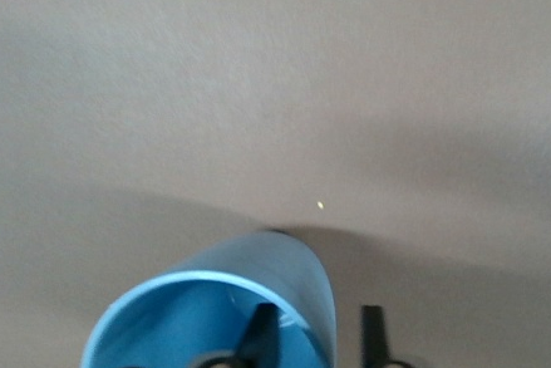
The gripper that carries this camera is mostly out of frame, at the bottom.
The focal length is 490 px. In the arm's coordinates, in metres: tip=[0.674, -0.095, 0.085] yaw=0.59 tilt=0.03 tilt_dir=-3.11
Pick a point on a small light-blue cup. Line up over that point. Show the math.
Small light-blue cup: at (185, 314)
Where the gripper would land: (325, 318)
Gap right in the picture: about -0.059 m
Gap up in the picture: about 0.000 m
Picture right, in the arm's axes = (cos(yaw), sin(yaw)) = (cos(0.59), sin(0.59)) = (0.831, 0.556)
Picture up, in the arm's axes = (-sin(yaw), cos(yaw)) = (-0.556, 0.831)
Move = gap right * picture right + gap up * picture up = -0.059 * (0.831, 0.556) + 0.000 * (-0.556, 0.831) = (-0.049, -0.033) m
Goal = tip + move = (0.674, -0.095) + (-0.049, -0.033) = (0.625, -0.128) m
Length of the move = sqrt((-0.049)^2 + (-0.033)^2) = 0.059 m
Lined up already (within 0.02 m)? 0.059 >= 0.02, so no
